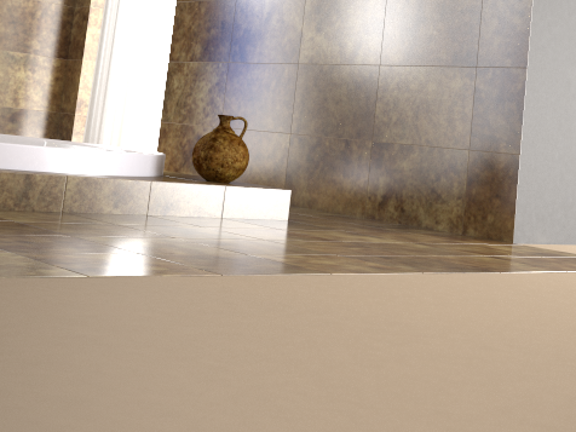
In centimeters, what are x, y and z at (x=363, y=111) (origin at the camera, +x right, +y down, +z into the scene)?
(36, -49, 494)

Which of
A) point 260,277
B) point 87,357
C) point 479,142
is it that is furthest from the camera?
point 479,142

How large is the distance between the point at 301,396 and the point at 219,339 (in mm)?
341

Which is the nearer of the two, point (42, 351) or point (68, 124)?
point (42, 351)

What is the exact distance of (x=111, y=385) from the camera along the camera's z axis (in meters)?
1.32

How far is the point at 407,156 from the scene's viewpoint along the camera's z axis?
4.72m

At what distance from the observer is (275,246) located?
10.5 feet

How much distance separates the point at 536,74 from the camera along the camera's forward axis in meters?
4.26

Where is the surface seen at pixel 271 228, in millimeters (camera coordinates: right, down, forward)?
(-56, 36, 3839)

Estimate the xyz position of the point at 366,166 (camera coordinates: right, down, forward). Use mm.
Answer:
(364, -233, 4915)

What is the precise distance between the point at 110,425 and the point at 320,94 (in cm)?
411

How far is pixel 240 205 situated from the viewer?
412 cm

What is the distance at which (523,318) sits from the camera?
219 centimetres

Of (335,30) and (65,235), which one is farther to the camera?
(335,30)

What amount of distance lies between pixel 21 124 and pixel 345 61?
2779 mm

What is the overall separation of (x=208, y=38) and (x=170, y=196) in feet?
7.20

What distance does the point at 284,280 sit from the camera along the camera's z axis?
8.02 ft

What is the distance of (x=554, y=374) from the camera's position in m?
1.64

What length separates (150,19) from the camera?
7047 mm

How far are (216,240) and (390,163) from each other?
1.76 metres

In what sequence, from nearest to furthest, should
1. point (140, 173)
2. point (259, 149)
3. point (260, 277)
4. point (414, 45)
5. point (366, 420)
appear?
point (366, 420)
point (260, 277)
point (140, 173)
point (414, 45)
point (259, 149)

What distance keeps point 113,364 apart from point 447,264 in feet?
6.06

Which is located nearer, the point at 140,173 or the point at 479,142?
the point at 140,173
